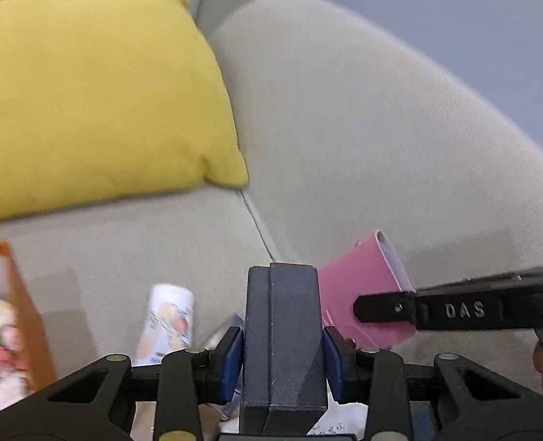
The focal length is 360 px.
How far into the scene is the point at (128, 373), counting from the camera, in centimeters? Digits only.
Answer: 8.5
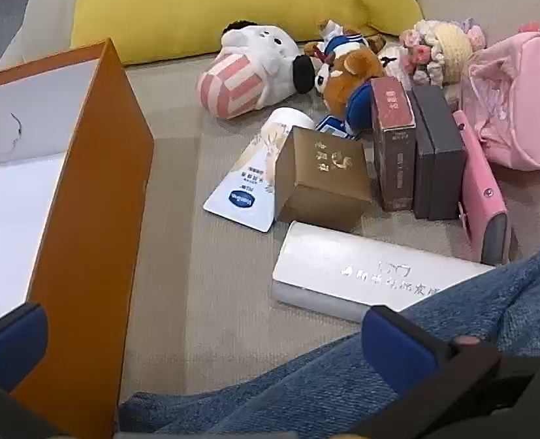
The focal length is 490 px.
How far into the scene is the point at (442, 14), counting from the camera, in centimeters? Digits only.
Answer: 43.2
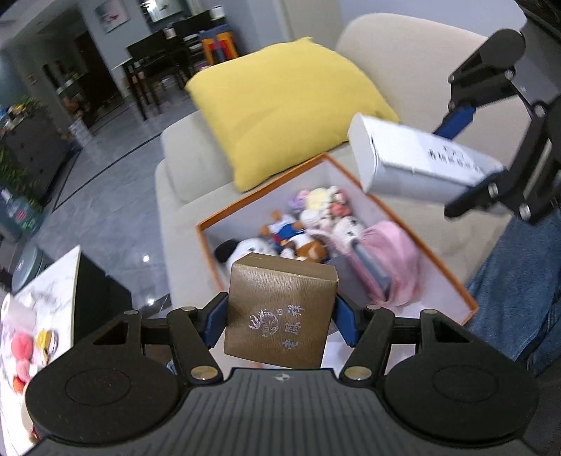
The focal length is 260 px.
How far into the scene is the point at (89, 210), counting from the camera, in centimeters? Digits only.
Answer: 126.9
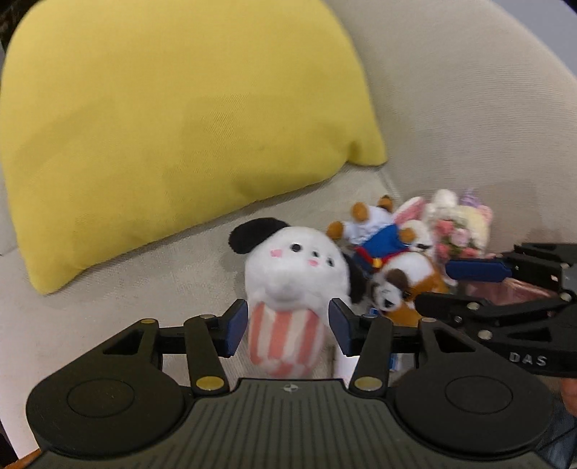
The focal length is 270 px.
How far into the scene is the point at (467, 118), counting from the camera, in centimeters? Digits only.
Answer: 18.0
